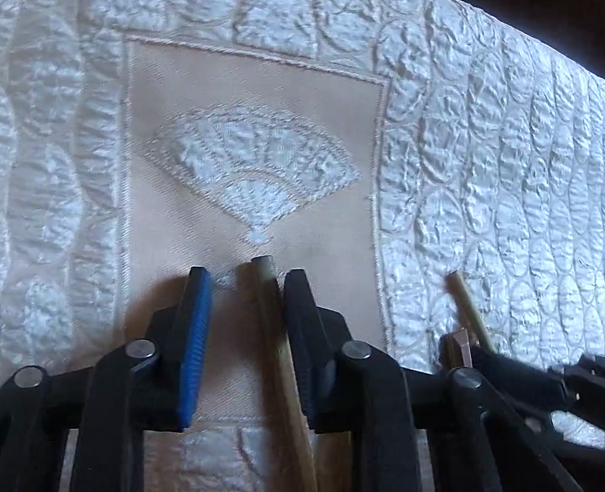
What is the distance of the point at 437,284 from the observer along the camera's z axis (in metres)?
0.156

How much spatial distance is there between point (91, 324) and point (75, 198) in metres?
0.044

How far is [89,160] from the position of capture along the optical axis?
111mm

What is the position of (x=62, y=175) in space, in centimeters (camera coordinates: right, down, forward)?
(-8.4, -2.3, 10.9)

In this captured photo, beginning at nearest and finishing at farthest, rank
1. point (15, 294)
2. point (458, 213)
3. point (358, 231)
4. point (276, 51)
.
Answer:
1. point (15, 294)
2. point (276, 51)
3. point (358, 231)
4. point (458, 213)

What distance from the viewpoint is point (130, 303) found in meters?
0.112

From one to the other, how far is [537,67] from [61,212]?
0.252m

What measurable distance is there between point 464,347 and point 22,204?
0.185m

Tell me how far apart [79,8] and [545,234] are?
0.260 meters

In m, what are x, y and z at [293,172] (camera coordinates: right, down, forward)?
(-0.003, -0.028, 0.138)

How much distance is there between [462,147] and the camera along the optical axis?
0.162 meters

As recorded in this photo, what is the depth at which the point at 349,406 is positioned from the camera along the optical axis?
0.255 ft

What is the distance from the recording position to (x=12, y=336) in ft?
0.309

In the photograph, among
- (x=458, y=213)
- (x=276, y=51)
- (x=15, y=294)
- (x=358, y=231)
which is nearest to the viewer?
(x=15, y=294)

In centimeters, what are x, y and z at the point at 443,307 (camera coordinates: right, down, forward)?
(6.3, 2.8, 15.5)

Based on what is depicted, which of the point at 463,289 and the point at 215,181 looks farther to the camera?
the point at 463,289

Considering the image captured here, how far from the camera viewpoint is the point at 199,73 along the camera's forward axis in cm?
11.5

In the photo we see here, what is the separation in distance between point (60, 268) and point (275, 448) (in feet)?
0.316

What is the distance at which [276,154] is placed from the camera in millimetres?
134

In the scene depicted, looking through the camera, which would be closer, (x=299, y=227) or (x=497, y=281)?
(x=299, y=227)

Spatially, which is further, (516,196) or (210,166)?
(516,196)

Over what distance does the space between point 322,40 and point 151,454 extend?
15.9cm

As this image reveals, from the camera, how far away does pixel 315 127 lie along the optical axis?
0.136 metres
